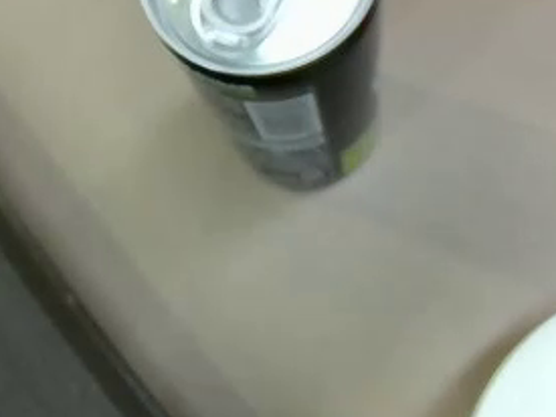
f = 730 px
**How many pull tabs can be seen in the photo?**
Just one

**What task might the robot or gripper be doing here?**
Possibly reaching for a can

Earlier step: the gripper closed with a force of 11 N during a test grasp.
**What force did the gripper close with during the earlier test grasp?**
The gripper closed with a force of 11 N.

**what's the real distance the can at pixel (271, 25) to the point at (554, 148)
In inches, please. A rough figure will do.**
6

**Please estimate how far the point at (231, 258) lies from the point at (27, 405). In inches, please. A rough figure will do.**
3

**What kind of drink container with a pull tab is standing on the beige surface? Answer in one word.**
Can

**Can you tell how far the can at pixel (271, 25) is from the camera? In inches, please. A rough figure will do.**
6

